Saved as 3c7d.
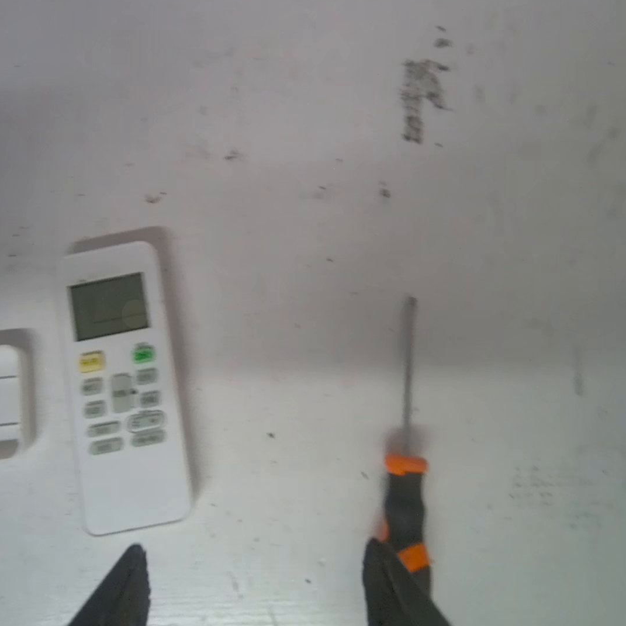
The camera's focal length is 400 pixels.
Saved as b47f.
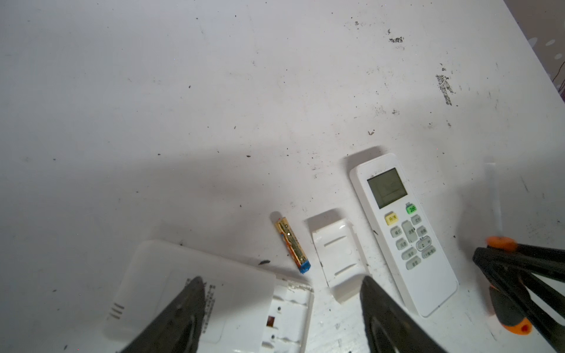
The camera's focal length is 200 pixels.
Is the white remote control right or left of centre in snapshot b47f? right
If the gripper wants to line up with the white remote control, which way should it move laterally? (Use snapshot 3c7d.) left
